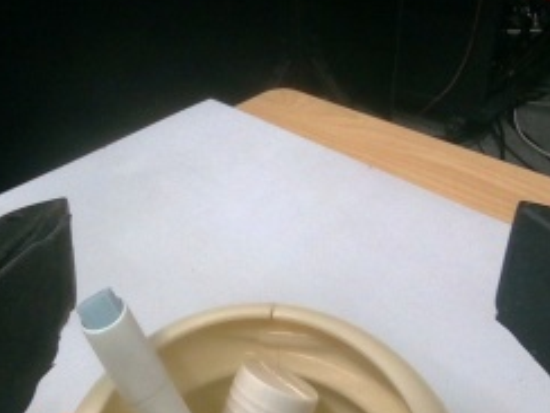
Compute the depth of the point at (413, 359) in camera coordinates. Approximately 243 mm.
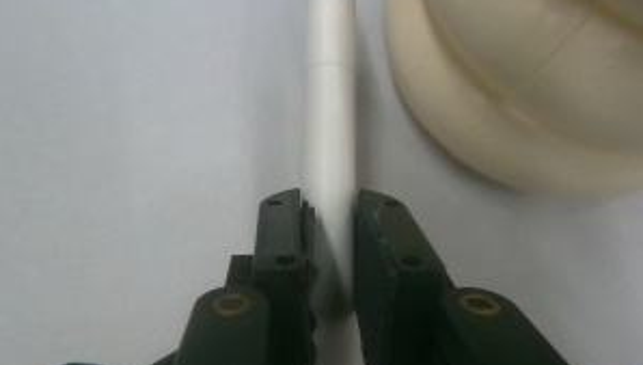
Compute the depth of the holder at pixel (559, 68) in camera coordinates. Approximately 92 mm.
